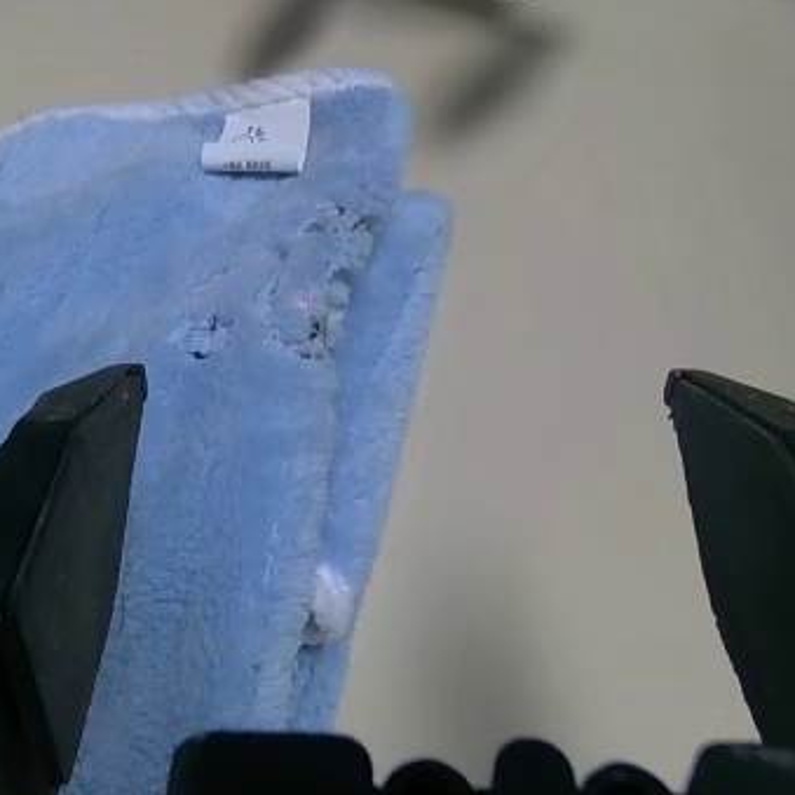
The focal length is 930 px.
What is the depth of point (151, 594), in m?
0.186
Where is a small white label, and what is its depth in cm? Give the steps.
Pixel: (252, 146)
Edges: (219, 137), (308, 137)
Apparent size = 308 - 219 = 89 px
True size ≈ 2.6 cm
Depth = focal length × true size / apparent size = 930 × 2.6 / 89 = 27.2 cm
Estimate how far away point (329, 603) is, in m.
0.187
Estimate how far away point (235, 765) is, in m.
0.064
